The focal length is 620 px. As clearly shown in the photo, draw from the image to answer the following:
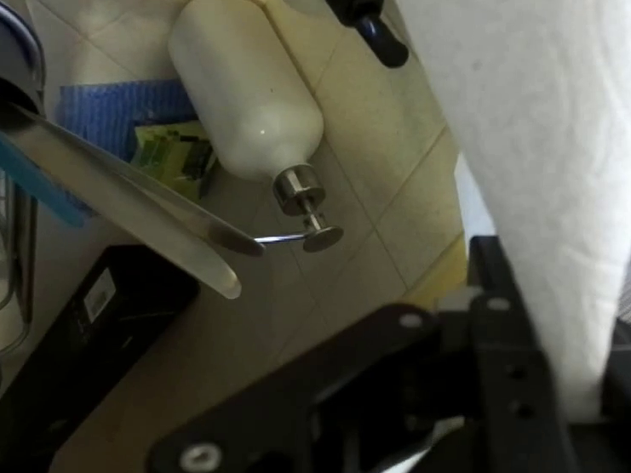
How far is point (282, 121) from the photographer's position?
42.2 centimetres

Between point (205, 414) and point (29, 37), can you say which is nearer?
point (205, 414)

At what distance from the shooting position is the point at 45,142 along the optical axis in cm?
27.2

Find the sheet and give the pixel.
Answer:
(547, 56)

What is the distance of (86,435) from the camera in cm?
101.9

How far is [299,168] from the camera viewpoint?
42.4 cm

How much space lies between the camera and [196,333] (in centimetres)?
73.9

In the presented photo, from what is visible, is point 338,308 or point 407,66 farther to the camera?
point 338,308

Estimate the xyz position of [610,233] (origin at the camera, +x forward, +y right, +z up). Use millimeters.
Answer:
(105, 52, 0)

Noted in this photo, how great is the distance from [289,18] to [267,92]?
6.8 centimetres

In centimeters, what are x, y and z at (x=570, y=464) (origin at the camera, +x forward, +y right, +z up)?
(7.4, 3.1, -2.8)

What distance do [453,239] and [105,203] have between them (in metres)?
0.189

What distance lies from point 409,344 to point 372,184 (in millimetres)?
304

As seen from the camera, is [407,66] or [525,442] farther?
[407,66]

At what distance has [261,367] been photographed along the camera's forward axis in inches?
24.19

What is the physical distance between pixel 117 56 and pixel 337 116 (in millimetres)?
174

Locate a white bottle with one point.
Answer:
(245, 85)

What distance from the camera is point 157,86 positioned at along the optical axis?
512 mm

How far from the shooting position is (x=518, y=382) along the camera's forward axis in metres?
0.093
